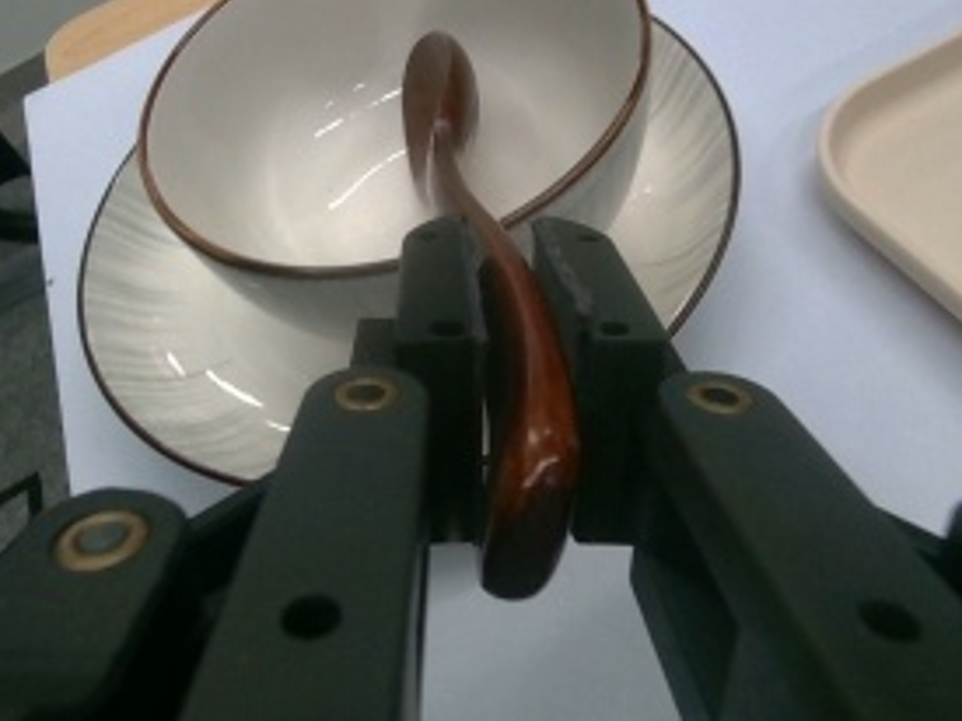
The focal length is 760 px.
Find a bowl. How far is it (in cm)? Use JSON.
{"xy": [274, 173], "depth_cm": 20.4}
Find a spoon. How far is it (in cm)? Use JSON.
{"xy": [533, 421], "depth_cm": 8.4}
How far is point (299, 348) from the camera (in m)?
0.206
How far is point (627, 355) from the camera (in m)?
0.083
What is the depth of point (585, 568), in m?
0.166
